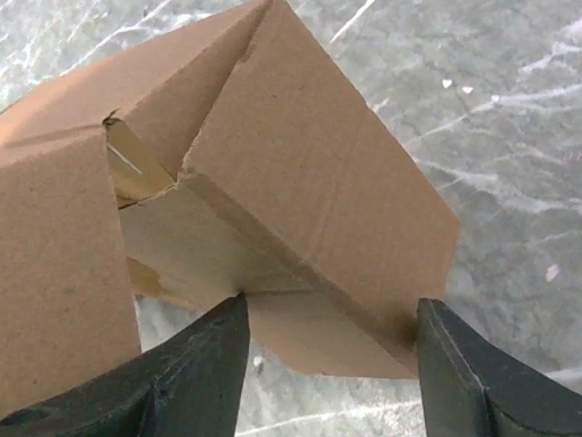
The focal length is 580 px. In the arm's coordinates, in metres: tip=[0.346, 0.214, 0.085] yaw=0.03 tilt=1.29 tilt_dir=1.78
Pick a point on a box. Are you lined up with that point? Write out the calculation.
Box: pixel (284, 208)
Where the gripper would land if lowered straight down: (333, 312)
Offset right in the image: about 0.007 m, after correcting for the viewing angle (in raw pixels, the point is left of the landing spot)
Offset up in the image: about 0.017 m
Image right, in the arm's axes = (cos(yaw), sin(yaw)) = (cos(0.03), sin(0.03)) = (1.000, 0.030)
Image up, in the arm's axes = (-sin(yaw), cos(yaw)) = (-0.030, 1.000)
Move = offset right * image right + offset up * image up = 0.007 * (1.000, 0.030) + 0.017 * (-0.030, 1.000) = (0.006, 0.017) m
New position = tip + move = (0.346, 0.214) + (0.006, 0.017) = (0.352, 0.231) m
Length of the move = sqrt(0.006^2 + 0.017^2) = 0.018 m
Lined up (within 0.02 m)? 0.018 < 0.02, so yes
